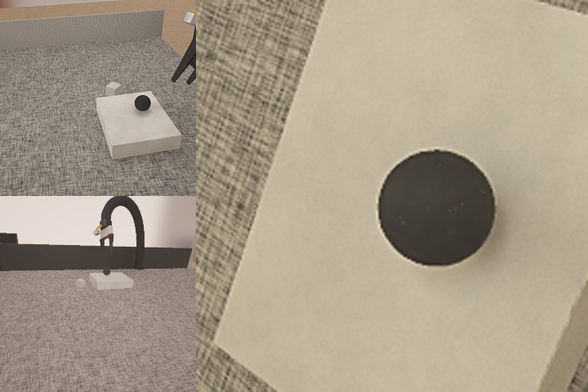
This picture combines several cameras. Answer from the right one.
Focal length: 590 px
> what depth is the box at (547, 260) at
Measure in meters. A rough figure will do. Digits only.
0.21
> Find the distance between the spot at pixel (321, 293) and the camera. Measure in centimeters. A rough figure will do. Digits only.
28
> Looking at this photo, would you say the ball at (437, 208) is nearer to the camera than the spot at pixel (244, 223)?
Yes.
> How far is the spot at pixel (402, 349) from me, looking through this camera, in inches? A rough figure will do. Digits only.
10
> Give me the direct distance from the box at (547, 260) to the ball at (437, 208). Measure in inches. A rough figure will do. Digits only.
2
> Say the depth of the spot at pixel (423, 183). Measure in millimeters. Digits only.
201
